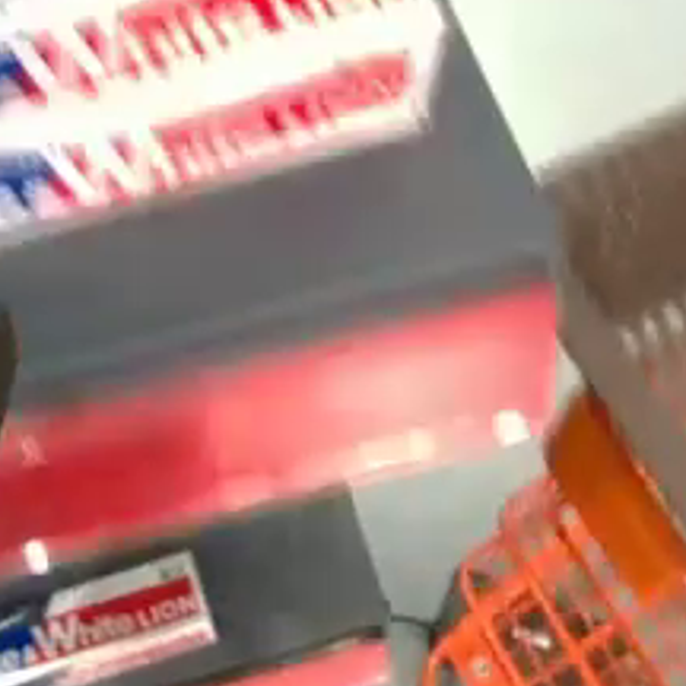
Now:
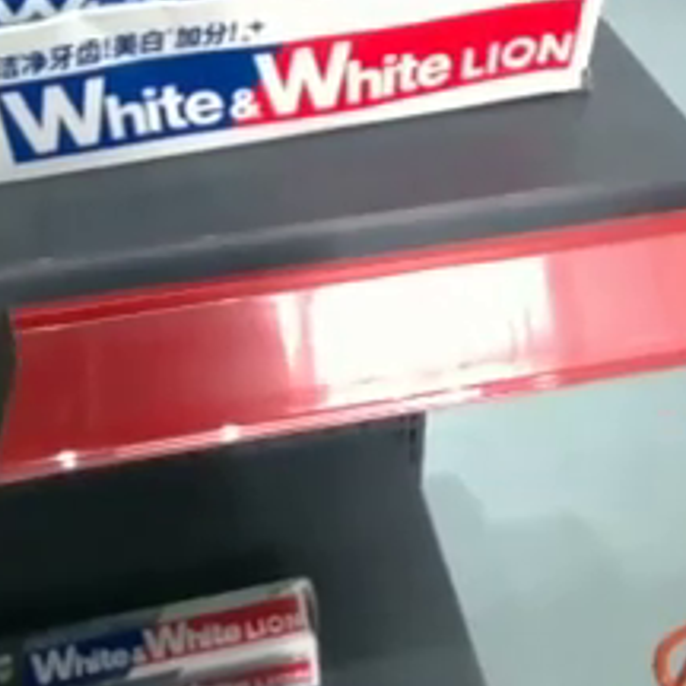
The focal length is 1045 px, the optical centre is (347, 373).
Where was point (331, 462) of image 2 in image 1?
hidden
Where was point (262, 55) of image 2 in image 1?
[53, 154]
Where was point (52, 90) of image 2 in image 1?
out of view
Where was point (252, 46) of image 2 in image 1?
[41, 148]
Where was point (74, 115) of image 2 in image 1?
out of view
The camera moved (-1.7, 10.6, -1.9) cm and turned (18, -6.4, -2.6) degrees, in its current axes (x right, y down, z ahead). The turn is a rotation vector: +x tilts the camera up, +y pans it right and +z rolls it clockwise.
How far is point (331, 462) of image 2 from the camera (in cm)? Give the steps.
Same point in image 1: hidden, so can't triangulate
Depth ≈ 74.7 cm
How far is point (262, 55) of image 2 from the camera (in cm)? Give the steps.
Same point in image 1: (53, 154)
Lens distortion: small
Corrected for the turn = (53, 154) rotated by (-18, 6.4, 2.6) degrees = (183, 477)
Disparity in y = 477 − 55 = 422 px
Pixels from centre = 477 − 373 = 104 px
Depth = (focal length × move down − pixels from centre × move ahead) / disparity = (1045 × 10.6 − 104 × (-1.9)) / 422 = (11077 − (-197.6)) / 422 = 11274.6 / 422 = 26.7 cm
